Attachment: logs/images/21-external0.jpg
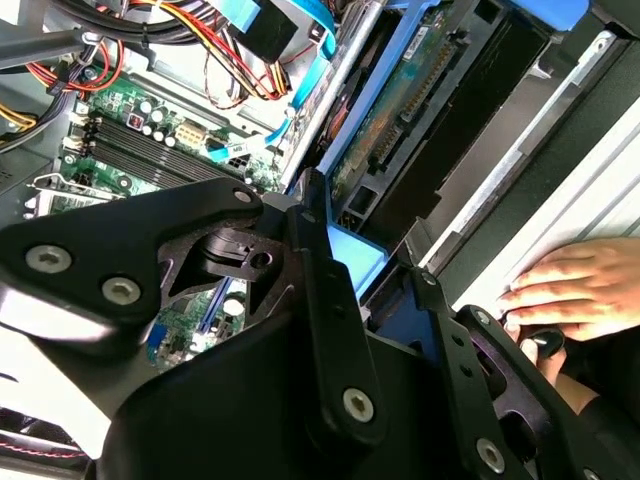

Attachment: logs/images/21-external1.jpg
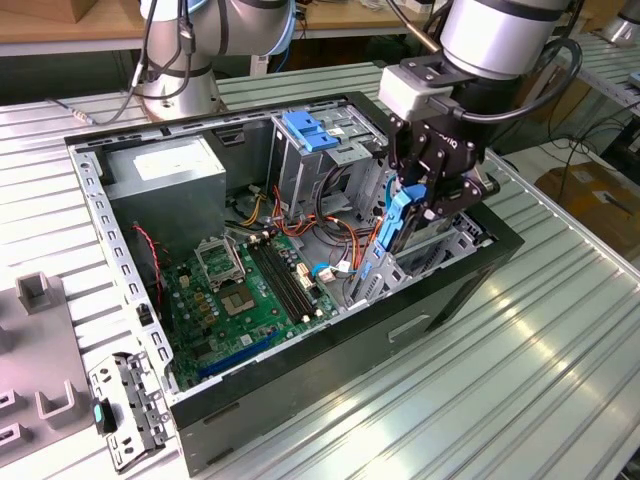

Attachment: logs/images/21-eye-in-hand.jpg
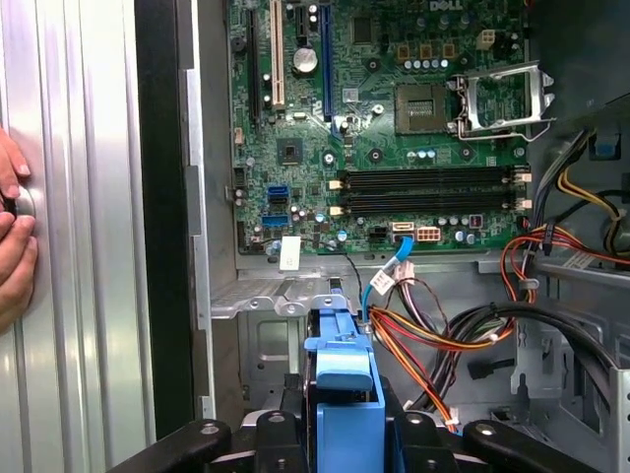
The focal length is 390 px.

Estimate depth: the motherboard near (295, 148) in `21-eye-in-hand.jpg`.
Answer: around 32.9cm
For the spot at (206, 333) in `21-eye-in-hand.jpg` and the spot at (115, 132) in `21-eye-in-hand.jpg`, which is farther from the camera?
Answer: the spot at (115, 132) in `21-eye-in-hand.jpg`
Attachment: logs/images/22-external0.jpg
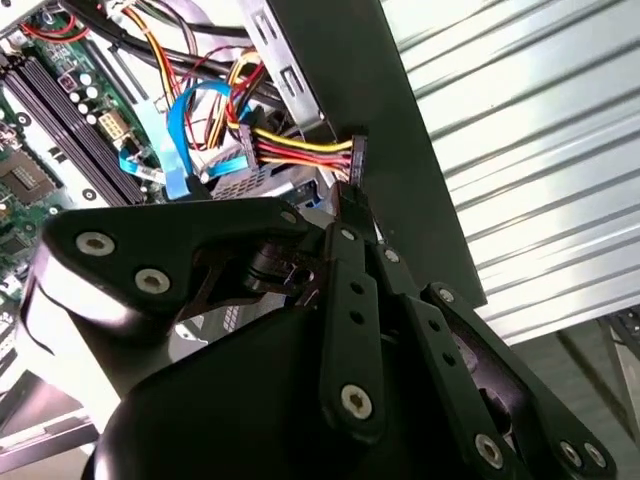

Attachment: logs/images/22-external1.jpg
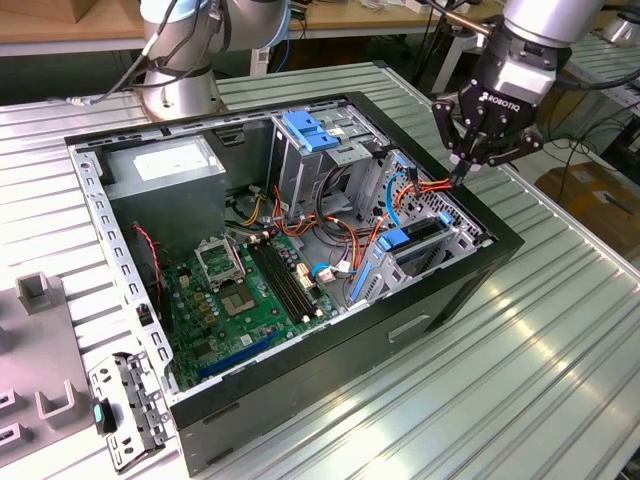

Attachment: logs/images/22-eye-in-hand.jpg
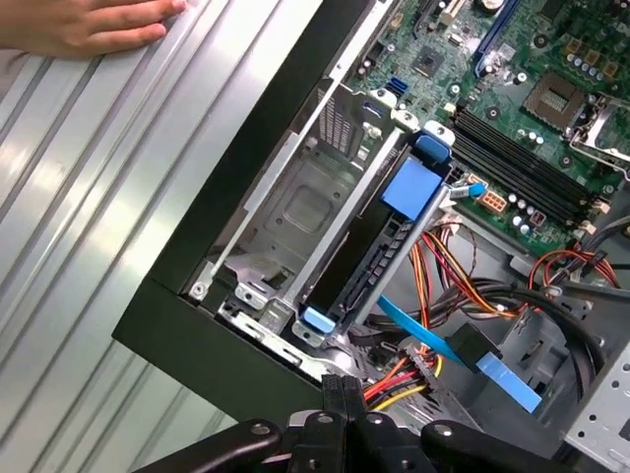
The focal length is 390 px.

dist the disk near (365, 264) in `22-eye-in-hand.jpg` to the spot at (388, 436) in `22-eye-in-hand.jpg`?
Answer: around 11.0cm
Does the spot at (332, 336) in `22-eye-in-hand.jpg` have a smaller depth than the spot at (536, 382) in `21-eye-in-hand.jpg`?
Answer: yes
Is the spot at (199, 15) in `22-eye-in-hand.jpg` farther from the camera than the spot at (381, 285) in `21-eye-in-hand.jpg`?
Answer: yes
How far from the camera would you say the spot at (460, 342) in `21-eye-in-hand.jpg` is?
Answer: around 27.5cm
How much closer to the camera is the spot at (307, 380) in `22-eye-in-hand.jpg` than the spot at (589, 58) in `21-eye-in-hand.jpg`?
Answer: 6.5cm
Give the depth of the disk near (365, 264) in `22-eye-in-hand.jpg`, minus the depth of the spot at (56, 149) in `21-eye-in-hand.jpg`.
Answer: -14.7cm
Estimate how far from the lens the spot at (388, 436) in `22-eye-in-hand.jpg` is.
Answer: around 10.4cm
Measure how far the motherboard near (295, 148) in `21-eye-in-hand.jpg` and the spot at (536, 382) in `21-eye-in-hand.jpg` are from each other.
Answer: around 26.3cm
